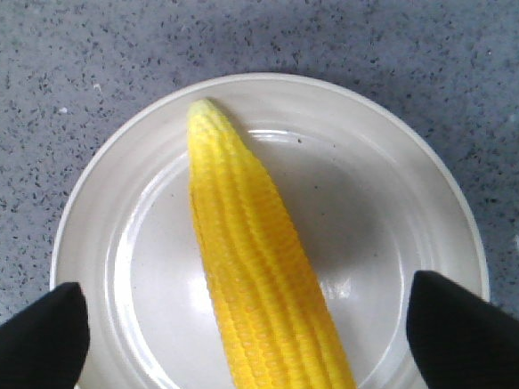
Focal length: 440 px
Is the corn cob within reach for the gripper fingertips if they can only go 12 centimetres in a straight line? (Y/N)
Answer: Y
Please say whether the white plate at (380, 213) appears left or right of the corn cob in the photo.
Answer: right
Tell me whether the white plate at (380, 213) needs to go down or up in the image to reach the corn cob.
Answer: down
